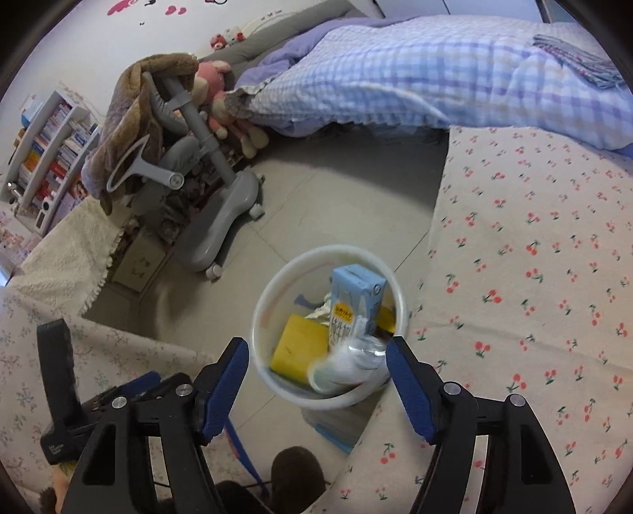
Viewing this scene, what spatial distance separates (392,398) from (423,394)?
123 mm

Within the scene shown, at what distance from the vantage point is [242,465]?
0.484 metres

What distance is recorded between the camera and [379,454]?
15.6 centimetres

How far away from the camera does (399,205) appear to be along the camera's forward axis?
0.672m

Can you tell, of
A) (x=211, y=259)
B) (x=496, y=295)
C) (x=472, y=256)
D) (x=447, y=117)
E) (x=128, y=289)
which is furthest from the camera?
(x=128, y=289)

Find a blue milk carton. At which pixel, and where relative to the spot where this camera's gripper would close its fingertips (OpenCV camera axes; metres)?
(356, 300), offset (0.037, -0.015, 0.113)

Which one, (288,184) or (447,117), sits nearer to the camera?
(447,117)

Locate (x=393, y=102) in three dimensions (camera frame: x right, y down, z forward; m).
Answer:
(0.170, -0.400, 0.430)

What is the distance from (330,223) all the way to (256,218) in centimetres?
40.6

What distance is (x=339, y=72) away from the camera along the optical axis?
1.641 ft

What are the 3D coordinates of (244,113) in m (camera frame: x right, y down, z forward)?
(-0.396, -0.882, 1.041)

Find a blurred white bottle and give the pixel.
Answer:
(348,362)

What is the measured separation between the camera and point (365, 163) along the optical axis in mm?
846

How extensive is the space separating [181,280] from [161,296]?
22.3 centimetres

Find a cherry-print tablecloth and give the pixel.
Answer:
(534, 277)

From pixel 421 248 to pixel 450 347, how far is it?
45.2 cm

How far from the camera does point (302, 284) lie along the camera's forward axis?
33.5cm

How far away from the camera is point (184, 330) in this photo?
3.033 ft

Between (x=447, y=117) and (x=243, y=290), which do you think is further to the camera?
(x=243, y=290)

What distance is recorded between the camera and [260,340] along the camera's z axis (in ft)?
0.941

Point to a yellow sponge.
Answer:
(300, 346)
